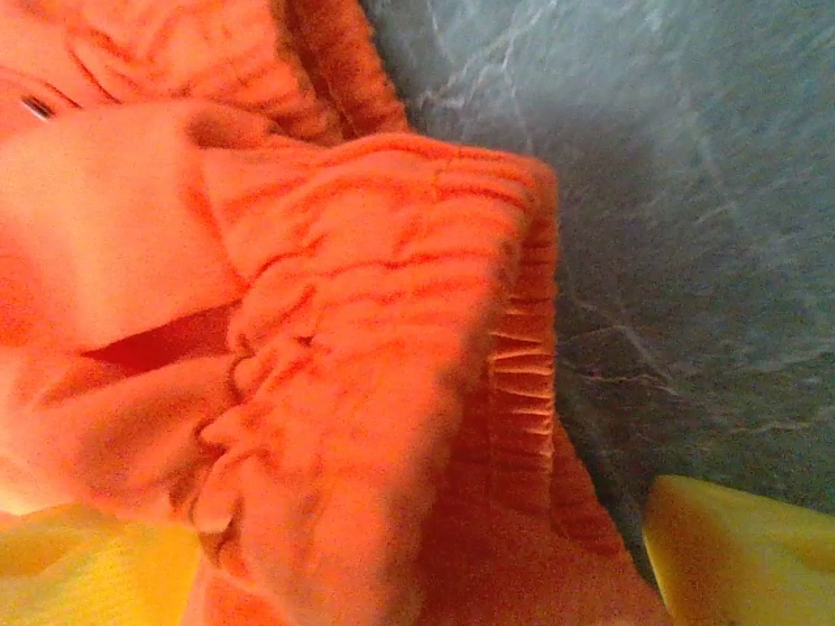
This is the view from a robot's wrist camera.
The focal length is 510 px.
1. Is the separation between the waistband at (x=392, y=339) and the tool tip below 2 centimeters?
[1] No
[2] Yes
[1]
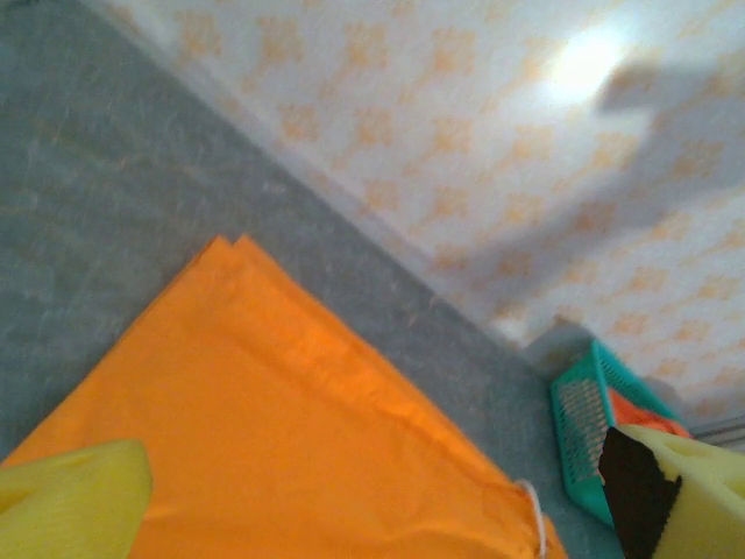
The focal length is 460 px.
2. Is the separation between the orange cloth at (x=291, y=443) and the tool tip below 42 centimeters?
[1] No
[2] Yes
[2]
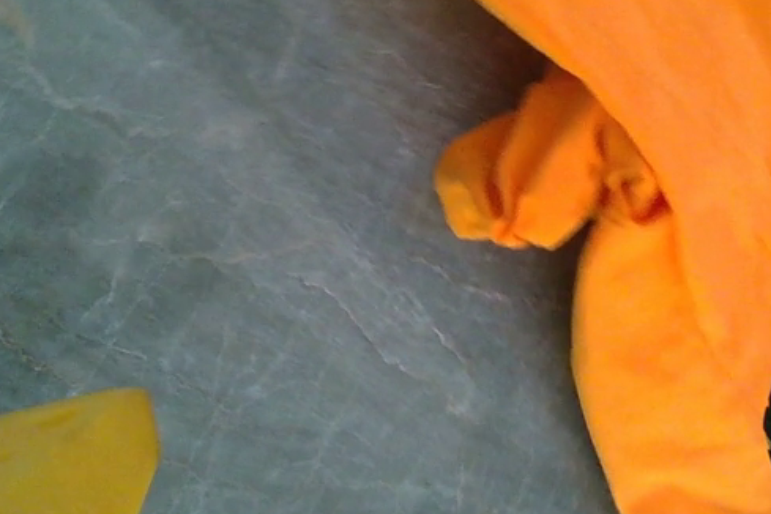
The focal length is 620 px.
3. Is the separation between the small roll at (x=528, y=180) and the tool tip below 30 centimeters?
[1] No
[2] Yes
[2]
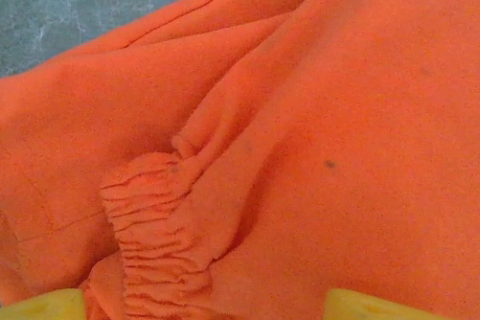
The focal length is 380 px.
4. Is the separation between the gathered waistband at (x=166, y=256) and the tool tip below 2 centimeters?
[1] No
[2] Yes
[1]
